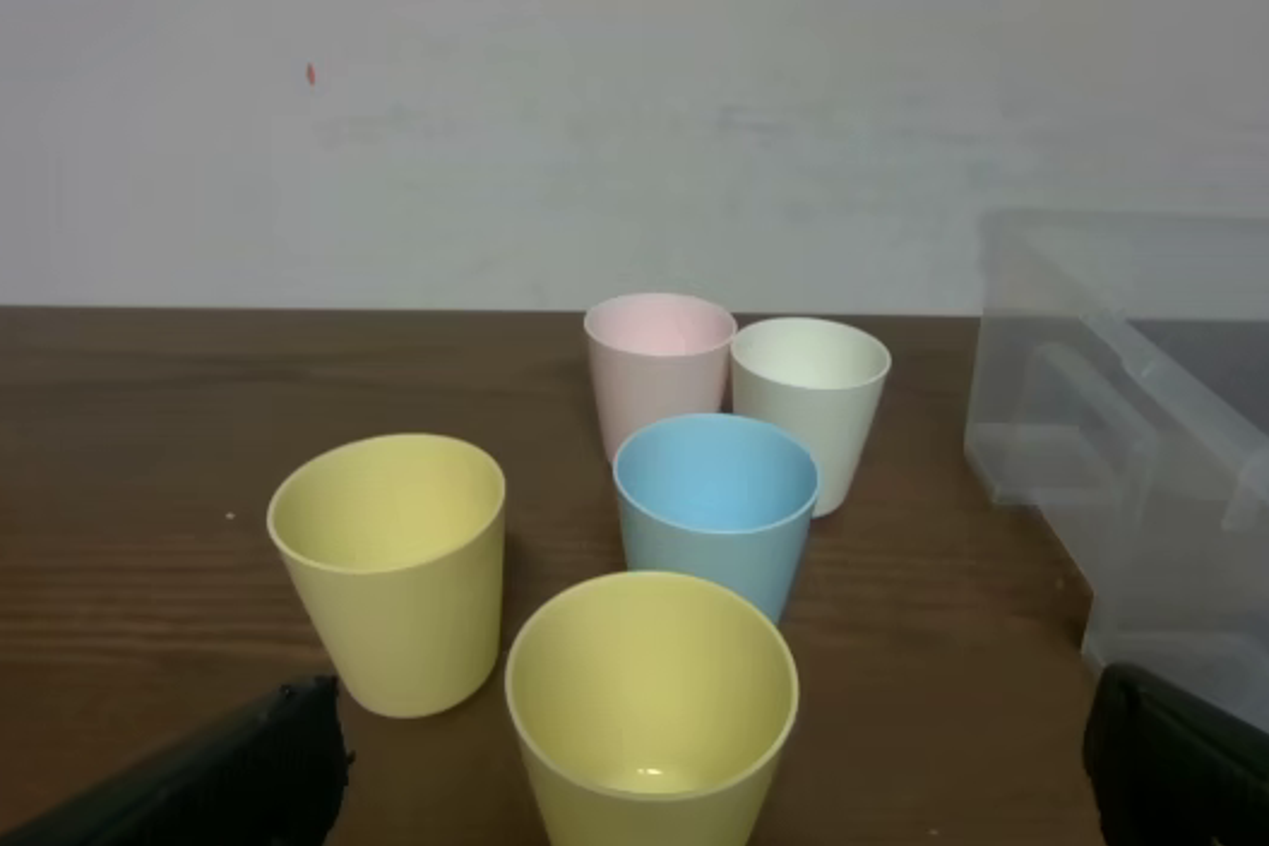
If I flick the container seen at (1214,412) sideways toward whichever left-or-right border of the image is farthest, does it go right or left? -> left
Suppose the yellow cup seen at (388,508) gets carried past the blue cup seen at (719,479) to its far side. Would it go right or left across the image? -> right
